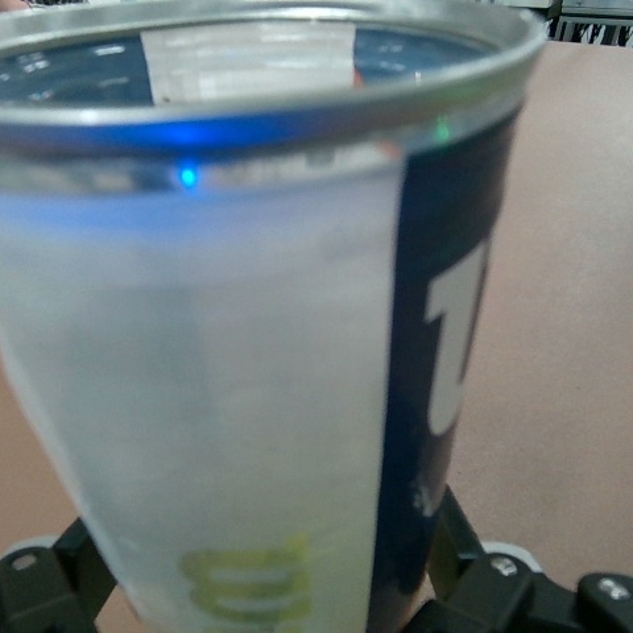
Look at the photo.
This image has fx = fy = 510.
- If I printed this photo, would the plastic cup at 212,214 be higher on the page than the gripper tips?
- yes
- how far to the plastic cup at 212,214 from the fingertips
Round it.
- roughly 12 centimeters
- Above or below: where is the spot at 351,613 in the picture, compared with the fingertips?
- below
